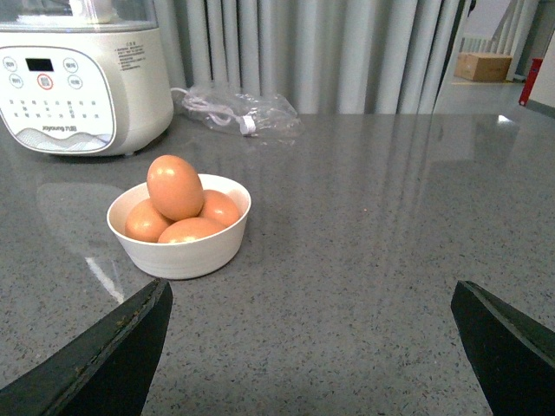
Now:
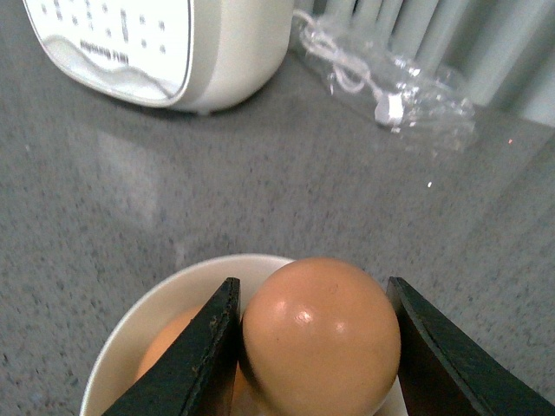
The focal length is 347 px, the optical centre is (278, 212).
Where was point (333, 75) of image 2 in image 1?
[209, 118]
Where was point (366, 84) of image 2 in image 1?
[231, 117]
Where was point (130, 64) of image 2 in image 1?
[77, 131]
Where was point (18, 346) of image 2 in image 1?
[64, 253]
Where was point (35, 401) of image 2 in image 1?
[83, 264]
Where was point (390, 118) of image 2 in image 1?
[248, 128]
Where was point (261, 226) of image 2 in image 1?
hidden
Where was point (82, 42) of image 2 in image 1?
[44, 127]
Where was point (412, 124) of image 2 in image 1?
[261, 128]
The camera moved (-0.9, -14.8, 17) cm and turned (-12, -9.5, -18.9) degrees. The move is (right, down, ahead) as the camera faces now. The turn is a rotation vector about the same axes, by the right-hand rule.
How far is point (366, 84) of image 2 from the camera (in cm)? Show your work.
In image 1: (231, 117)
Lens distortion: small
Without the rotation = (231, 117) rotated by (12, 9.5, 18.9) degrees = (335, 33)
Shift in y = 33 − 84 = -51 px
Pixels from centre = 33 − 212 = -179 px
Depth = (focal length × move down − pixels from centre × move ahead) ÷ shift = (347 × (-14.8) − (-179) × 17) ÷ (-51) = (-5135.6 − (-3043)) ÷ (-51) = -2092.6 ÷ (-51) = 41.0 cm
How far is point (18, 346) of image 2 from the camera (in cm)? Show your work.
In image 1: (64, 253)
Lens distortion: small
Without the rotation = (64, 253) rotated by (12, 9.5, 18.9) degrees = (143, 123)
Shift in y = 123 − 346 = -223 px
Pixels from centre = 123 − 212 = -89 px
Depth = (focal length × move down − pixels from centre × move ahead) ÷ shift = (347 × (-14.8) − (-89) × 17) ÷ (-223) = (-5135.6 − (-1513)) ÷ (-223) = -3622.6 ÷ (-223) = 16.2 cm
